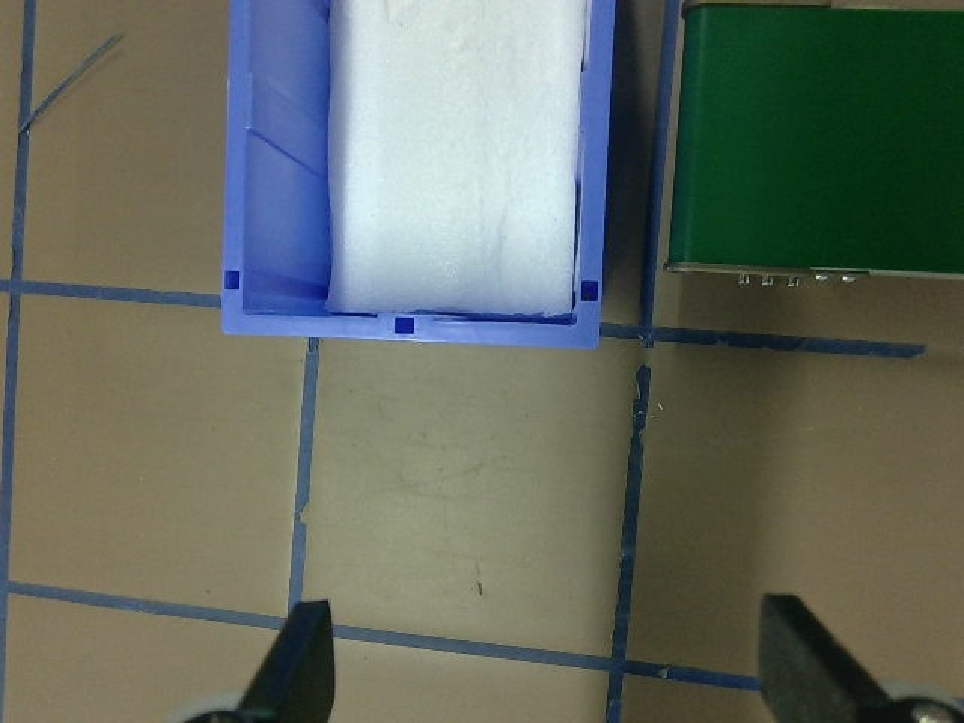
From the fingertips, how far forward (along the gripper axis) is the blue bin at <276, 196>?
Approx. 262 mm.

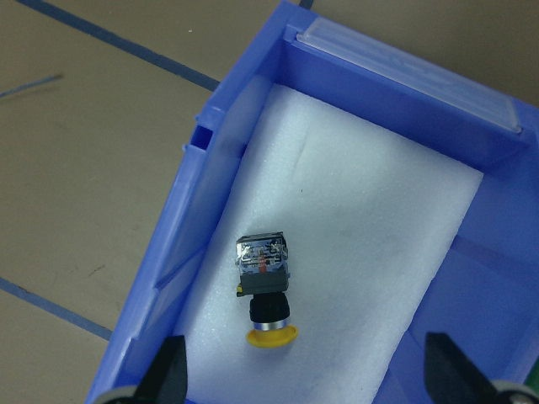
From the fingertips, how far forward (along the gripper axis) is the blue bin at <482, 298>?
Approx. 75 mm.

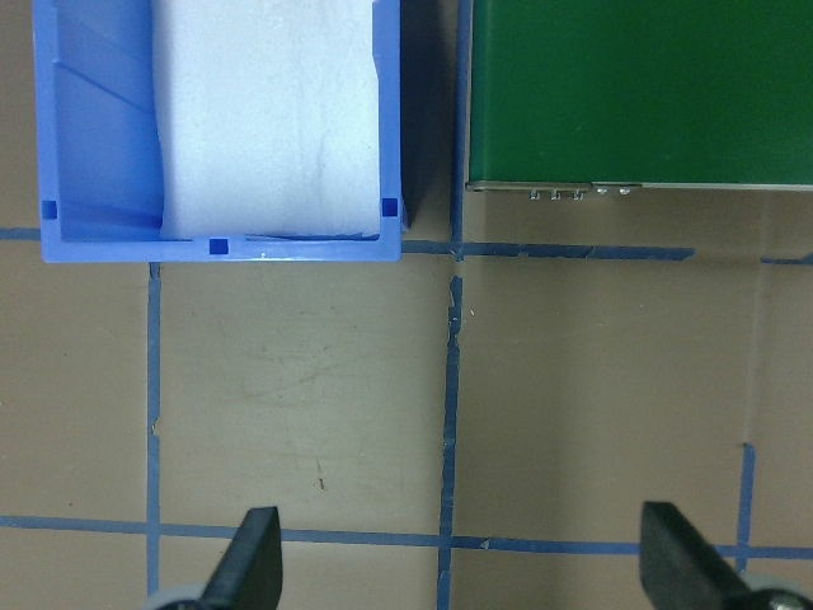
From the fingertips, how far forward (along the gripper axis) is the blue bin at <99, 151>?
Approx. 219 mm.

